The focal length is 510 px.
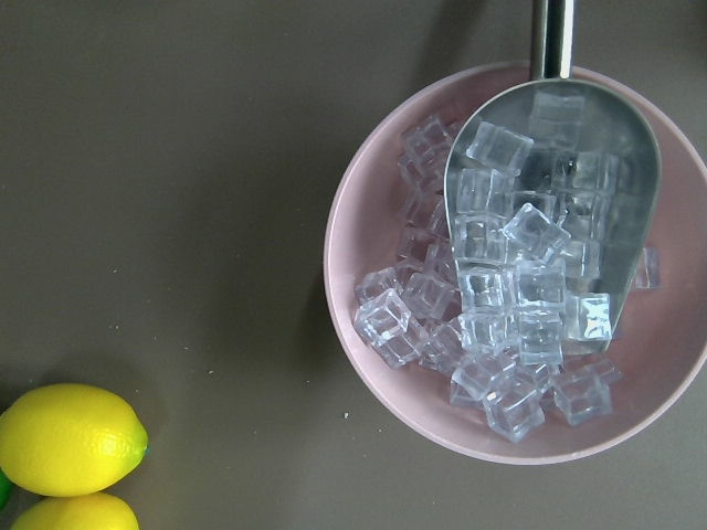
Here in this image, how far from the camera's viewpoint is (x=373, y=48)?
35.6 cm

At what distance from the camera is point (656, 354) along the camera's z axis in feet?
0.920

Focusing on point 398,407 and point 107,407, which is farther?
point 107,407

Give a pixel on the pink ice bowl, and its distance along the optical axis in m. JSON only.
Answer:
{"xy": [344, 221], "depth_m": 0.271}

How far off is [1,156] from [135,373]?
0.184m

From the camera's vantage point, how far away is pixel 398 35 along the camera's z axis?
1.166 feet

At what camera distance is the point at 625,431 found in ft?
0.843

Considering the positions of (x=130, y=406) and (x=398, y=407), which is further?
(x=130, y=406)

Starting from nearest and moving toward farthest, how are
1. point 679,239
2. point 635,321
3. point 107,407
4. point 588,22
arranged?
point 679,239 < point 635,321 < point 107,407 < point 588,22

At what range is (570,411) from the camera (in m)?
0.276

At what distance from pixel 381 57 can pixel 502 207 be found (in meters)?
0.155

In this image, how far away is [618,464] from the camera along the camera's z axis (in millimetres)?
353

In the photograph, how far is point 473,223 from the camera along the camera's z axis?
269 mm

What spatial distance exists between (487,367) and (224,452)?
20.1 centimetres

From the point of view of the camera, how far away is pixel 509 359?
0.274 metres

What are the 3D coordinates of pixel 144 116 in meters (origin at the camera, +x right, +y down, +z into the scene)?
(-0.149, -0.104, 0.362)

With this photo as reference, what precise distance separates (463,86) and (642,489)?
0.300 m

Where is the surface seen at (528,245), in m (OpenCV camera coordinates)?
(0.089, -0.009, 0.263)
